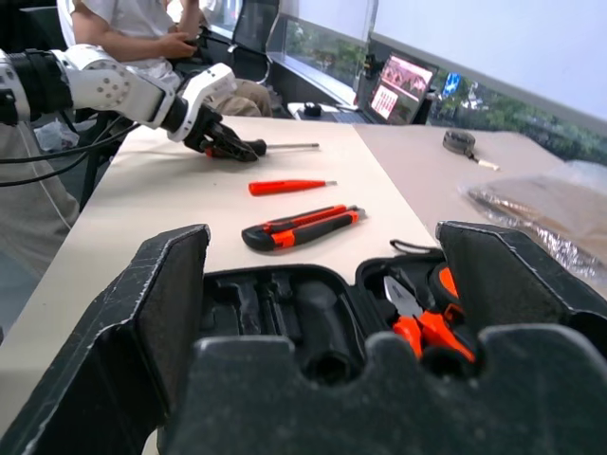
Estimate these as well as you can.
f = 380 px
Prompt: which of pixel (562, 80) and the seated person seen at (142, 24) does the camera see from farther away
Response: seated person seen at (142, 24)

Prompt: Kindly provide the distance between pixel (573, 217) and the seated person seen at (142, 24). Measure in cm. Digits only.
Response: 125.4

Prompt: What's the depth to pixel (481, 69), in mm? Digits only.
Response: 1002

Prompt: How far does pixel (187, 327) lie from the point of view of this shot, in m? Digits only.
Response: 0.077

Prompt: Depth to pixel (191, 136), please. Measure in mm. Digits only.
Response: 513

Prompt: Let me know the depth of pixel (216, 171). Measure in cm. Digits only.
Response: 52.5

